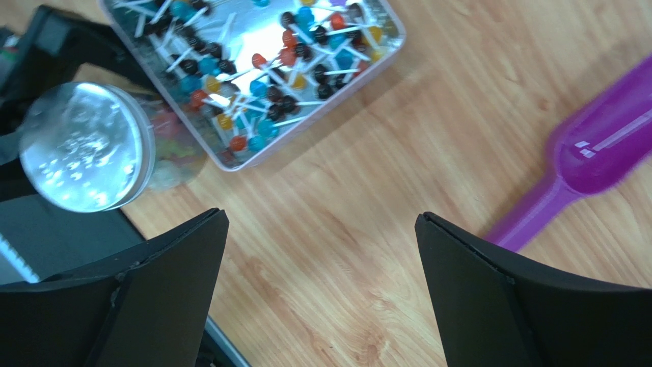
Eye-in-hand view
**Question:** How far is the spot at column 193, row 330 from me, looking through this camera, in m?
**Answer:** about 0.114 m

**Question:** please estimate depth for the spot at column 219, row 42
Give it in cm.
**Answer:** about 28.3 cm

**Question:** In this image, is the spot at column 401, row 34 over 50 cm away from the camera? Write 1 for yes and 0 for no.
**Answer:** 0

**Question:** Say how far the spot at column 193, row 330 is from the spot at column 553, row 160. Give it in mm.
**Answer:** about 269 mm

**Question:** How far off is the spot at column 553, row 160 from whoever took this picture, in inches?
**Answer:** about 9.8 in

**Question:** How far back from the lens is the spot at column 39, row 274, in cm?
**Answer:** about 33.3 cm

